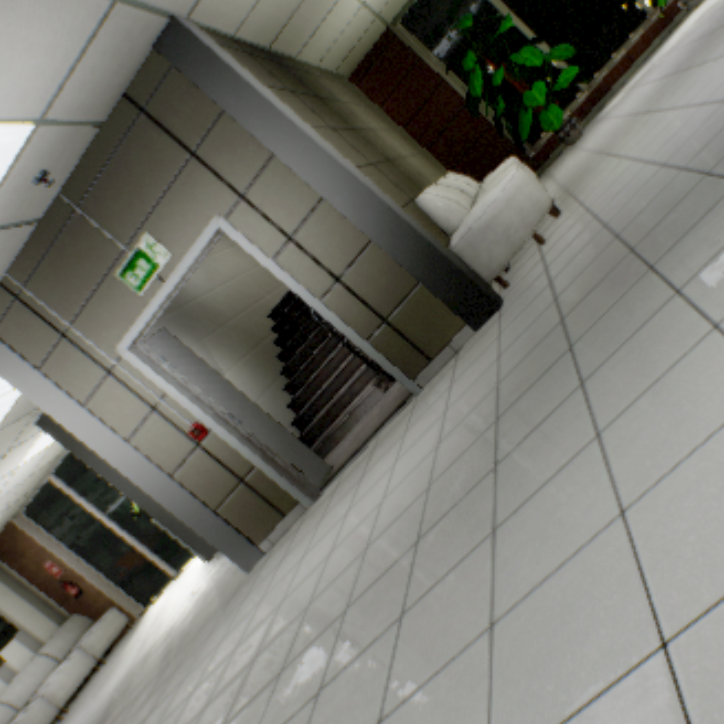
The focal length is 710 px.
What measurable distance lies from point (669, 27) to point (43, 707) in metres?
15.0

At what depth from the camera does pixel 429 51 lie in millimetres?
10881

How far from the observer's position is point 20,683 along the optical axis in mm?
13641

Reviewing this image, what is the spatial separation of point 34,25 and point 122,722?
572cm

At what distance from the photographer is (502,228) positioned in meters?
5.78

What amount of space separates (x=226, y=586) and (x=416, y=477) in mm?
4170

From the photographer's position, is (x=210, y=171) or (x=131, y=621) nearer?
(x=210, y=171)

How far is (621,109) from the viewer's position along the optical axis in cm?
826

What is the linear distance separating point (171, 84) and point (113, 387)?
8.57 ft

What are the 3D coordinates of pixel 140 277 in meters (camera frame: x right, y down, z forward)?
(-1.80, -0.72, 6.00)

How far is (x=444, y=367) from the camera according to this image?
18.7ft

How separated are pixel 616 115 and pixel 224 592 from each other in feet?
22.6

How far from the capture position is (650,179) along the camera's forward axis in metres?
4.26

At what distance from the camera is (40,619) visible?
15041 mm

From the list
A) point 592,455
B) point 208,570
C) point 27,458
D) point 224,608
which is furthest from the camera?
point 27,458

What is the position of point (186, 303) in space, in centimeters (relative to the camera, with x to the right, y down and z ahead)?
(-221, -78, 931)

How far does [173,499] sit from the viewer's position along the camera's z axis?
6624 mm

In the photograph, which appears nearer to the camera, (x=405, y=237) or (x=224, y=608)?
(x=405, y=237)

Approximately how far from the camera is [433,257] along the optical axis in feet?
17.9

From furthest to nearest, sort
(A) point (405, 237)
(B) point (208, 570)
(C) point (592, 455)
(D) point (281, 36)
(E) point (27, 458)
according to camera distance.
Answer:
(E) point (27, 458) > (B) point (208, 570) > (D) point (281, 36) > (A) point (405, 237) > (C) point (592, 455)

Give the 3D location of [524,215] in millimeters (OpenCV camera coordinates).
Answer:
(1396, -1251, 5842)

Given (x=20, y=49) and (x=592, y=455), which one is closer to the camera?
(x=592, y=455)

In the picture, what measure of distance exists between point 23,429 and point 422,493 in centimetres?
868
